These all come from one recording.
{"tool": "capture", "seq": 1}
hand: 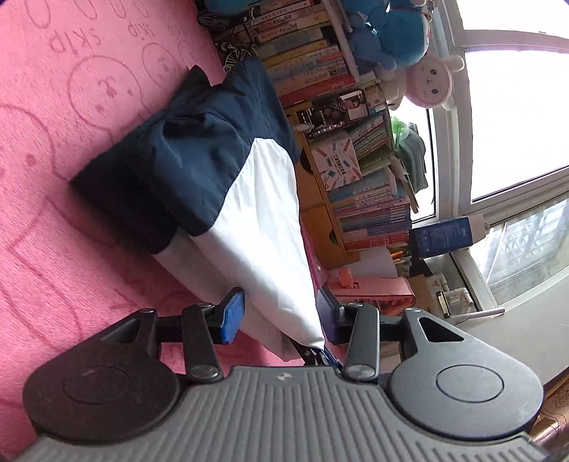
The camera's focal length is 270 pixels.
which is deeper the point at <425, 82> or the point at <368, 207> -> Of the point at <425, 82> and the point at <368, 207>, the camera is farther from the point at <368, 207>.
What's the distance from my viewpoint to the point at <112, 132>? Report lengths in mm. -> The depth at the point at <112, 132> is 128 mm.
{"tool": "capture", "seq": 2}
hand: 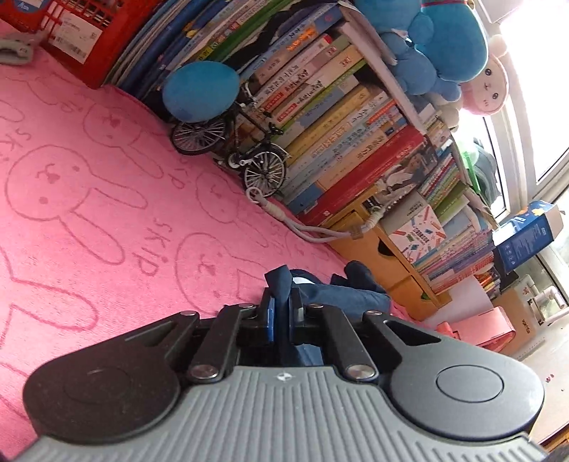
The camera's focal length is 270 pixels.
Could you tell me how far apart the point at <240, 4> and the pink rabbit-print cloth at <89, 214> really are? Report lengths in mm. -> distance from the point at <240, 4> to the pink rabbit-print cloth at <89, 214> is roughly 236 mm
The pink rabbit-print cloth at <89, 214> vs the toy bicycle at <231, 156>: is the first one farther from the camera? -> no
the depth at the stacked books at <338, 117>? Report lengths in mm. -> Relative to the camera, the stacked books at <338, 117> sit at a depth of 339 mm.
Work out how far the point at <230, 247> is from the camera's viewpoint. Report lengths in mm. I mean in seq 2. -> The point at <230, 247> is at a depth of 232 mm.
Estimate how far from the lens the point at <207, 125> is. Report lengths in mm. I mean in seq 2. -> The picture puts the point at <207, 125> at a depth of 263 mm.
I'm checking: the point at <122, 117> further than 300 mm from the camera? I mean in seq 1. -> no
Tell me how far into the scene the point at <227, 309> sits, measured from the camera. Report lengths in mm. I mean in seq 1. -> The range from the camera to the point at <227, 309> is 100 mm.
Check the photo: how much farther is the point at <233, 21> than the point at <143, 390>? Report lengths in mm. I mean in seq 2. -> Behind the point at <143, 390>, at a greater camera distance, sits the point at <233, 21>, by 156 mm.
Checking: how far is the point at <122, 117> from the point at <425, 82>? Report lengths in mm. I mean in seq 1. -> The point at <425, 82> lies at a distance from the point at <122, 117> of about 670 mm.
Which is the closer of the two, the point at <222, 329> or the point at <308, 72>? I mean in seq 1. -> Looking at the point at <222, 329> and the point at <308, 72>, what sits nearer the lens is the point at <222, 329>.
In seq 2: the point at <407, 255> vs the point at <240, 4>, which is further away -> Given the point at <407, 255> and the point at <240, 4>, the farther one from the lens is the point at <407, 255>.
